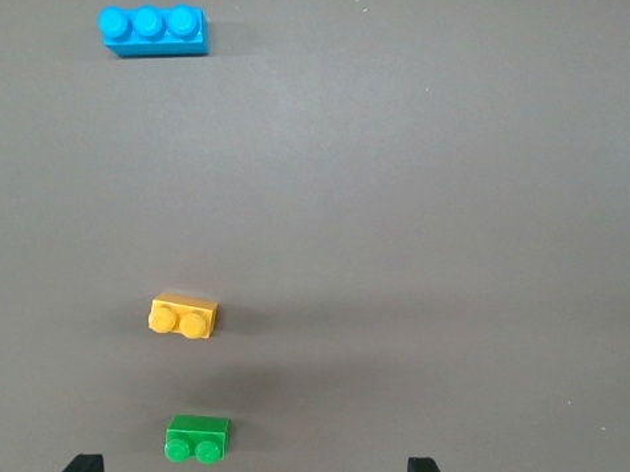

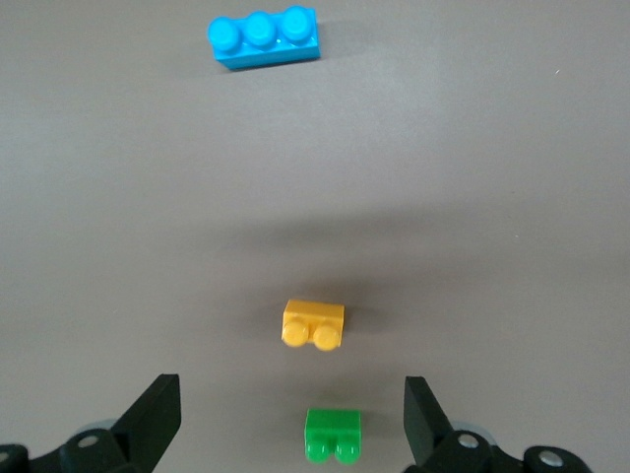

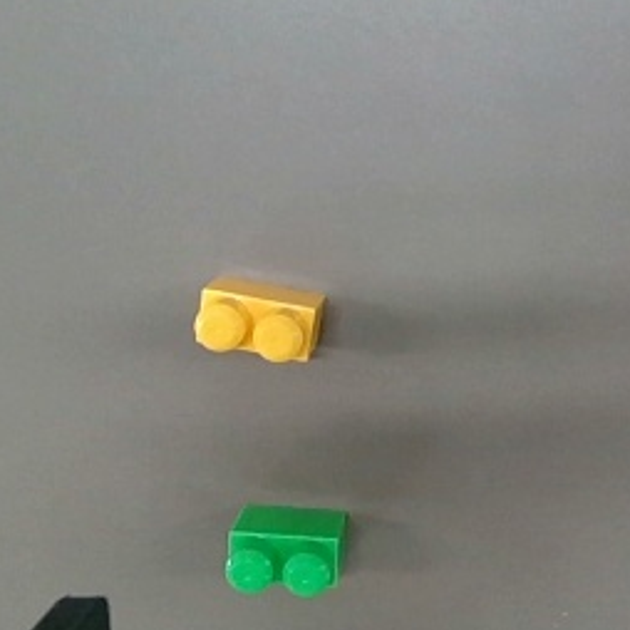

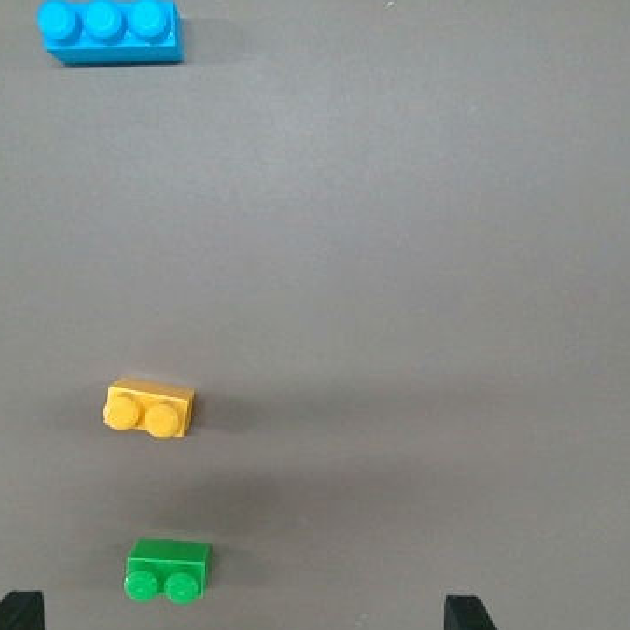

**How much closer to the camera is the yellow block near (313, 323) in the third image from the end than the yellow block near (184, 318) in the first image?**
11.9 centimeters

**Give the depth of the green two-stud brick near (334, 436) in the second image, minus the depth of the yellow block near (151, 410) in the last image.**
-9.1 centimeters

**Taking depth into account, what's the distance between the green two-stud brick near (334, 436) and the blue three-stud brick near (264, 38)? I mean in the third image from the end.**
About 40.7 centimeters

